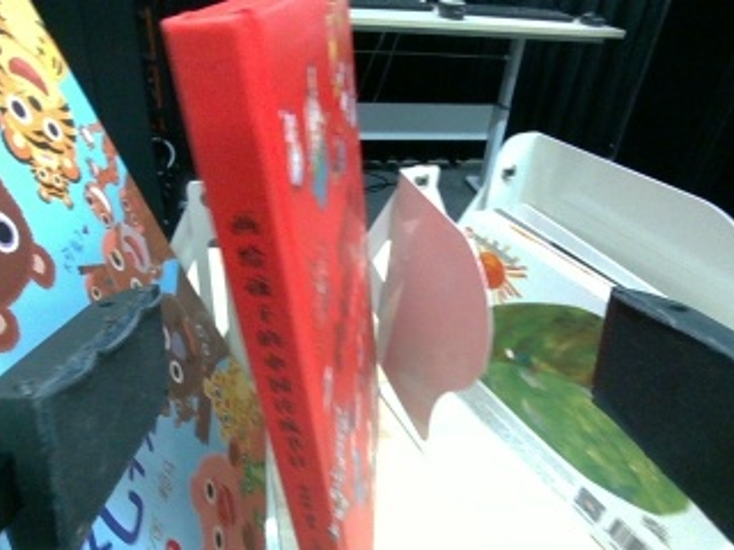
[request] camera to the red book at 303,264 distance pls
No need to be exact. Write numbers in words.
[reply] Ninety-two millimetres
[request] How far is the red book at 303,264 away from the point at 503,266? No need to be exact. Write numbers in words.
[reply] Two hundred two millimetres
[request] What is the true 3D distance from the point at 707,24 to the point at 212,113? No need to be exact. Write numbers in words.
[reply] One thousand seven hundred seventy-seven millimetres
[request] camera to the point at 381,118 longer than camera to the point at 535,390? Answer yes or no.
[reply] Yes
[request] Range to the point at 372,26? No need to be exact. Write numbers in words.
[reply] One thousand four hundred eighty-eight millimetres
[request] Farther one, the point at 503,266 or the point at 707,24?
[reply] The point at 707,24
